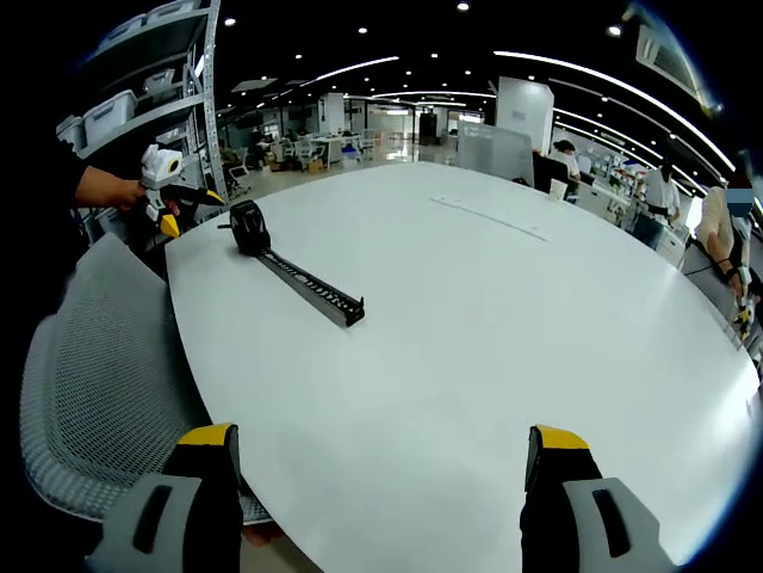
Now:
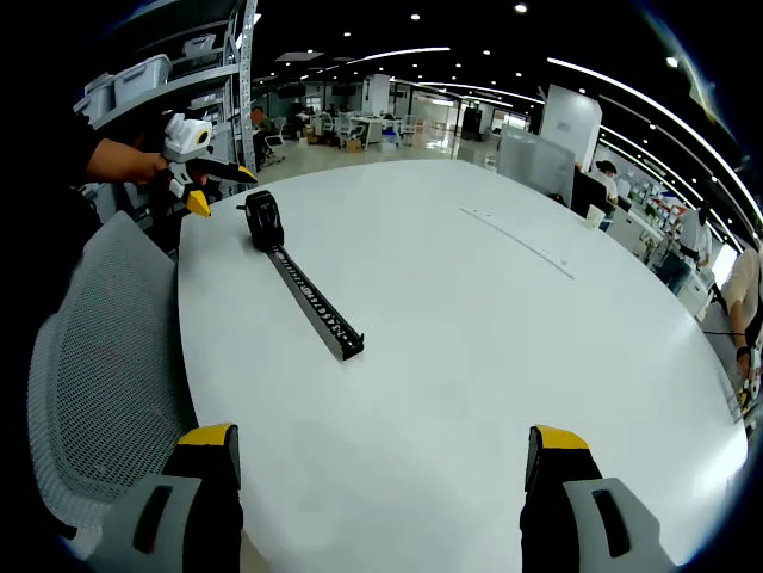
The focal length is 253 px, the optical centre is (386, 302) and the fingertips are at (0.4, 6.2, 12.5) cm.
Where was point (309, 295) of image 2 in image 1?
[304, 280]
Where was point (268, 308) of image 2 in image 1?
[265, 299]
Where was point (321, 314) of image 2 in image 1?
[319, 293]
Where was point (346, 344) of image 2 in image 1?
[347, 311]
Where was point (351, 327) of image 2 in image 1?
[349, 297]
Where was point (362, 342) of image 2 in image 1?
[362, 307]
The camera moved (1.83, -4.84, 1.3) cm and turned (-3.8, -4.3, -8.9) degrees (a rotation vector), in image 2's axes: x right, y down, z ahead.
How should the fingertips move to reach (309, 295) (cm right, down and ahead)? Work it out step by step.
In image 1: (304, 280)
Lens distortion: small
With the camera's turn undone = (304, 280) rotated by (3.8, 4.3, 8.9) degrees = (329, 253)
Shift in y = 253 - 295 = -42 px
Pixels from centre = 253 - 302 = -49 px
Depth = (focal length * move down - pixels from centre * move ahead) / shift = (253 * (-4.84) - (-49) * 1.3) / (-42) = (-1224.52 - (-63.7)) / (-42) = -1160.82 / (-42) = 27.6 cm
Right of the camera: about -8.7 cm
Down from the camera: about -0.8 cm
From the fingertips = (right, down, depth) - fingertips = (-8.7, -0.8, 27.6) - (0.4, 6.2, 12.5) = (-9.1, -7.0, 15.1) cm
Is that point where the fingertips would close? no
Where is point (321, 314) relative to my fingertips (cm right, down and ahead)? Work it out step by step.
In image 1: (319, 293)
Lens distortion: small
With the camera's turn undone = (319, 293) rotated by (3.8, 4.3, 8.9) degrees = (342, 268)
Shift in y = 268 - 314 = -46 px
Pixels from centre = 268 - 302 = -34 px
Depth = (focal length * move down - pixels from centre * move ahead) / shift = (253 * (-4.84) - (-34) * 1.3) / (-46) = (-1224.52 - (-44.2)) / (-46) = -1180.32 / (-46) = 25.7 cm
Right of the camera: about -6.8 cm
Down from the camera: about 1.2 cm
From the fingertips = (right, down, depth) - fingertips = (-6.8, 1.2, 25.7) - (0.4, 6.2, 12.5) = (-7.2, -5.0, 13.2) cm
Is that point where the fingertips would close? no
